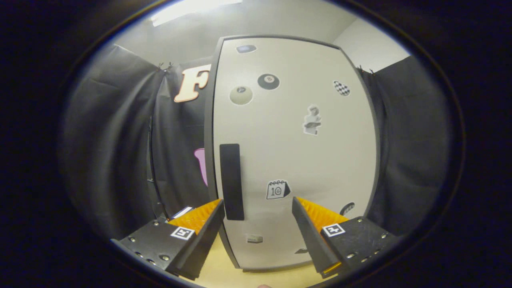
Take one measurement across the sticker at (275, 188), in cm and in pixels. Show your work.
Actual size ≈ 3.8 cm
Endpoints: (267, 190), (289, 187)
Size in pixels = sqrt((289 - 267)^2 + (190 - 187)^2) = 22 px
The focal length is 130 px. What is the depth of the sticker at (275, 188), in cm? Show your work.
Distance = focal length * actual size / size in pixels = 130 * 3.8 / 22 = 22.5 cm
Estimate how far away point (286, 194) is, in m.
0.213
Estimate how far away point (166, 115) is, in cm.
65.6
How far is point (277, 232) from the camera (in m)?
0.218
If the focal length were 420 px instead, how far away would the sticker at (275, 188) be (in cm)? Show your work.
Distance = focal length * actual size / size in pixels = 420 * 3.8 / 22 = 72.5 cm
